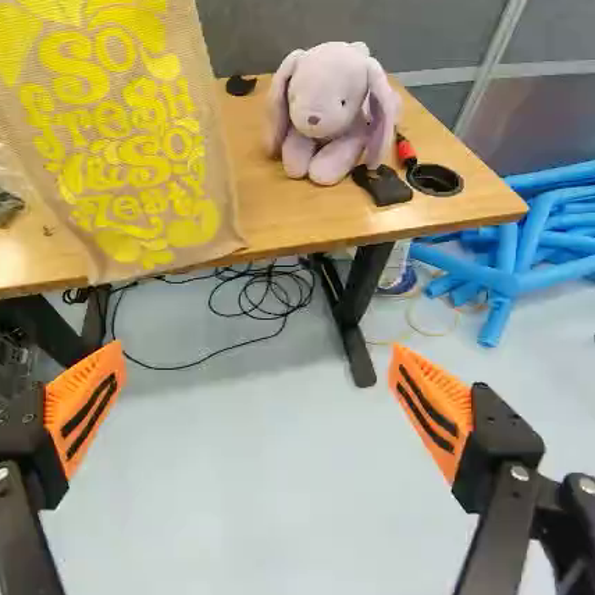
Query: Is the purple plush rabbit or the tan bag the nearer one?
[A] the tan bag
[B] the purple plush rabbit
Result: [A]
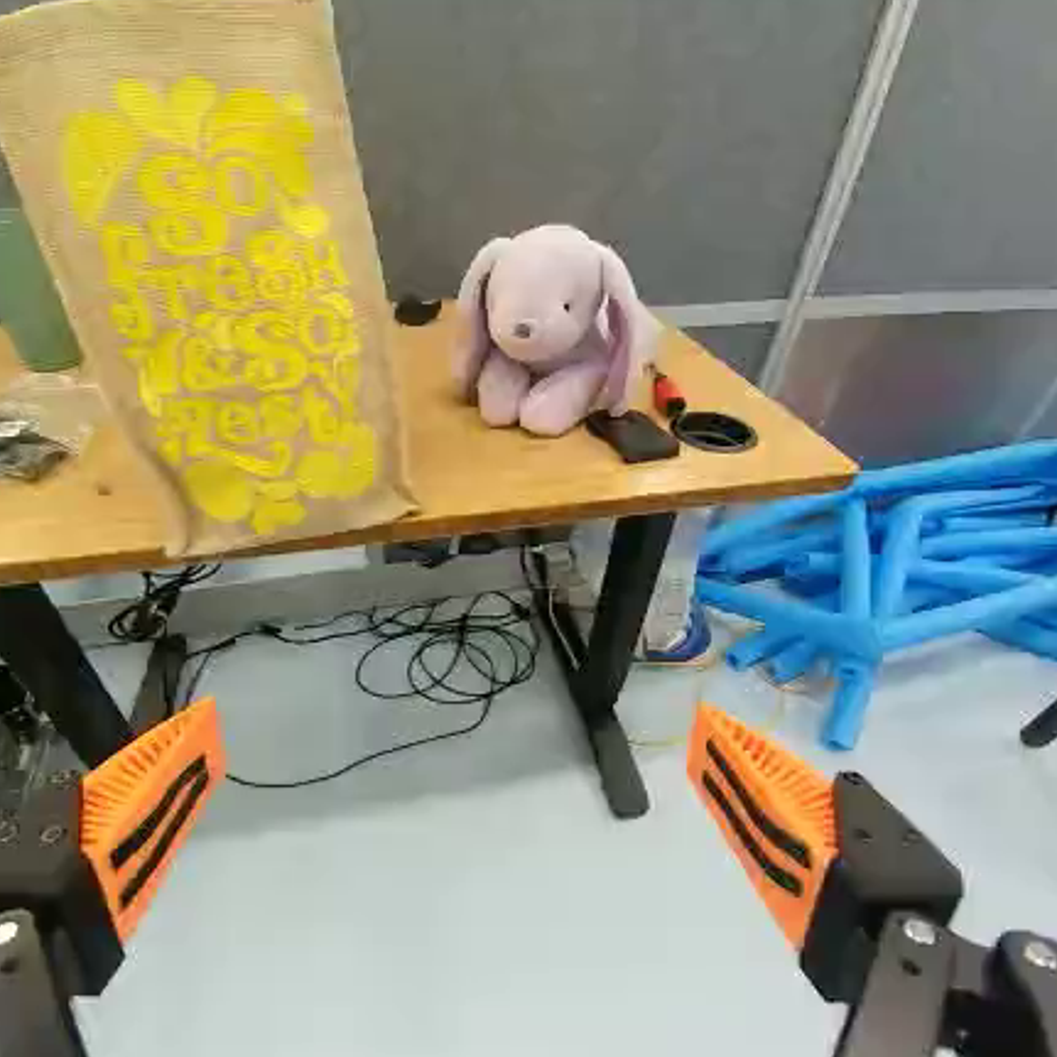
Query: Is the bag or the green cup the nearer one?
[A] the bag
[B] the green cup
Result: [A]
